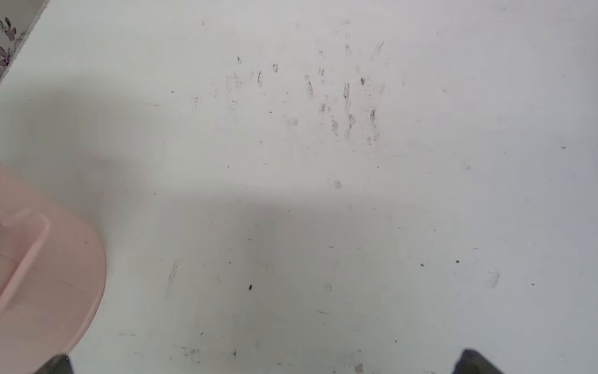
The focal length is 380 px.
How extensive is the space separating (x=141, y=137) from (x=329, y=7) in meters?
0.176

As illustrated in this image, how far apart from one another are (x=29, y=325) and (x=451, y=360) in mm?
194

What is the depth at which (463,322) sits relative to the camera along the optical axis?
200 mm

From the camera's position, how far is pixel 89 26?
1.011 ft

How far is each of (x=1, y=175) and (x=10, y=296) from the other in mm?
47

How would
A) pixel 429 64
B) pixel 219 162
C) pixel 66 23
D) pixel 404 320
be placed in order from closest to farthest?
pixel 404 320 < pixel 219 162 < pixel 429 64 < pixel 66 23

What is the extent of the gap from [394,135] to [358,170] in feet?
0.111

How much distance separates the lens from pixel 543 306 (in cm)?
20.1

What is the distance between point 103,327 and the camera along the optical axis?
0.205 m

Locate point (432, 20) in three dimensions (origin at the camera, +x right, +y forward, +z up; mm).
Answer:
(99, 287, 118)

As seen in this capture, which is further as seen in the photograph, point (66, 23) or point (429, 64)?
point (66, 23)

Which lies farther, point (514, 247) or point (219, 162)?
point (219, 162)

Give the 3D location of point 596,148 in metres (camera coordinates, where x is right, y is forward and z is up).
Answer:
(0.171, 0.234, 0.022)

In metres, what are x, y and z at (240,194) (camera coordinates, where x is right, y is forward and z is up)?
(-0.037, 0.235, -0.004)

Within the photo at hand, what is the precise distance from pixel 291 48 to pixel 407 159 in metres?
0.118

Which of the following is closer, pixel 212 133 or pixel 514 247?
pixel 514 247

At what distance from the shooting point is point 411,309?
0.666 feet

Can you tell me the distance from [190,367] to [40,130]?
196 millimetres

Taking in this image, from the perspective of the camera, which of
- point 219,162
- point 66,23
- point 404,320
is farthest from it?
point 66,23

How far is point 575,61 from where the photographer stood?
0.262m

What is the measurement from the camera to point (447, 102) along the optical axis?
25.5 cm

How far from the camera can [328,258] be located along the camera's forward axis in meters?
0.216

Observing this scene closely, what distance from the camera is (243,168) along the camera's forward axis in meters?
0.242
